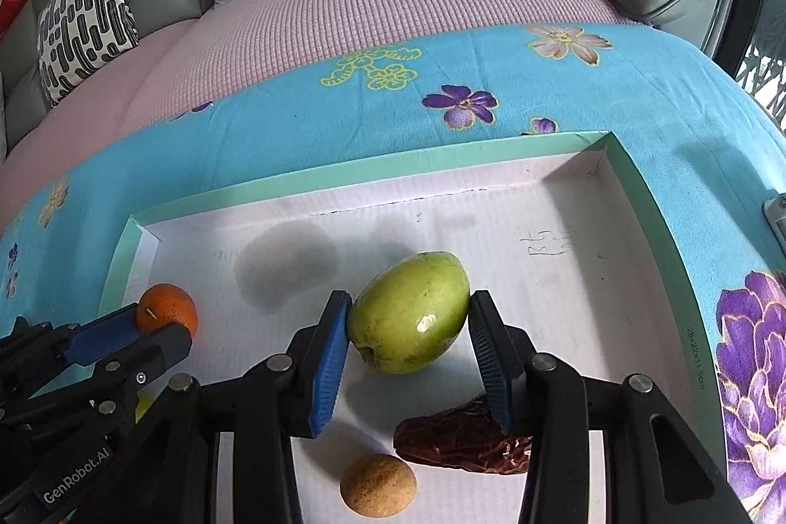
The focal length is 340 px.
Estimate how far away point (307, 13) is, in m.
0.34
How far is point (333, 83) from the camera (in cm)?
24.7
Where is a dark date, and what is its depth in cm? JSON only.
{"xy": [462, 439], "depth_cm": 8.7}
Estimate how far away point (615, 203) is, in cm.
14.8
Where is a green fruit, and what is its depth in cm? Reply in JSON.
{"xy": [407, 317], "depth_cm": 10.3}
